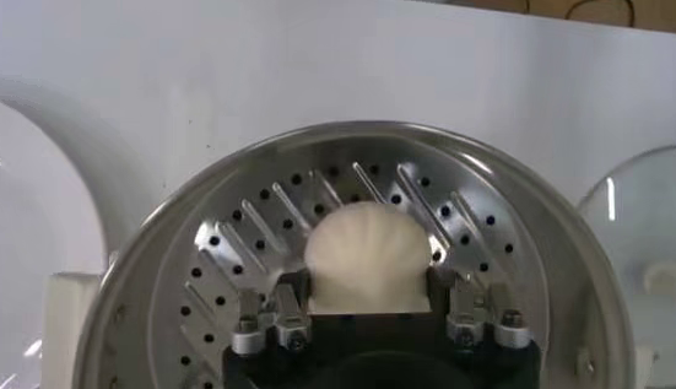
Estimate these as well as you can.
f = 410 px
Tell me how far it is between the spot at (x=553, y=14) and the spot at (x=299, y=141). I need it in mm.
approximately 1177 millimetres
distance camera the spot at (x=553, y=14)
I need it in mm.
approximately 1079 millimetres
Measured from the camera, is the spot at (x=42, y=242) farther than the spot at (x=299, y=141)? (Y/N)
Y
